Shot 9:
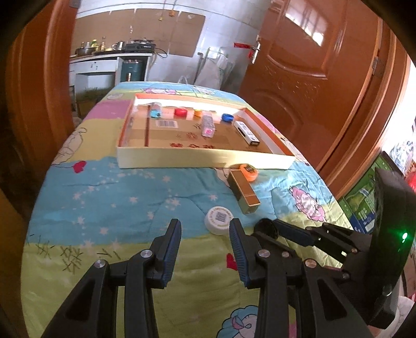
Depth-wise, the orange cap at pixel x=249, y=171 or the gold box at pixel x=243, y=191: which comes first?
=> the gold box
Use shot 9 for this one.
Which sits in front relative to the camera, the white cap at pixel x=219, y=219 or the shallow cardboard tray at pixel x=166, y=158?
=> the white cap
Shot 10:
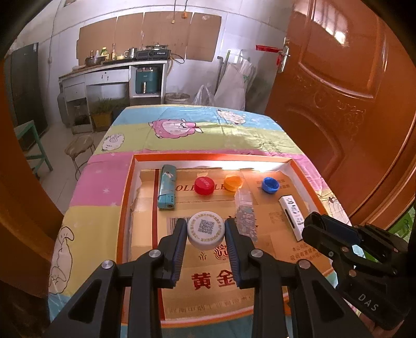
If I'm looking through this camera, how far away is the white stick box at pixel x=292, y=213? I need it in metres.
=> roughly 0.216 m
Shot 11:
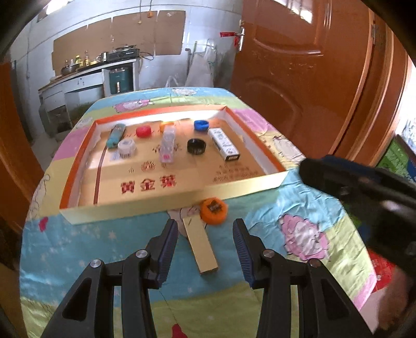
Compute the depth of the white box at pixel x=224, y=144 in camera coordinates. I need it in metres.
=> roughly 0.255 m
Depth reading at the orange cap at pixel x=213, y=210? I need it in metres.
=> roughly 0.175 m
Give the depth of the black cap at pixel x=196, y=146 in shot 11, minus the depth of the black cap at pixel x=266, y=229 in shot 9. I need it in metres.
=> 0.078 m
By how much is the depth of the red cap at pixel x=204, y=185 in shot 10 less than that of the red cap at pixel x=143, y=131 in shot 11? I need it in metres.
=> 0.037 m
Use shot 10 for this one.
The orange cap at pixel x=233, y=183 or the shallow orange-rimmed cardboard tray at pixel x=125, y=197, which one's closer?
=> the shallow orange-rimmed cardboard tray
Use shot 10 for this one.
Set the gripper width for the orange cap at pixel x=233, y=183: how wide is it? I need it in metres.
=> roughly 0.031 m
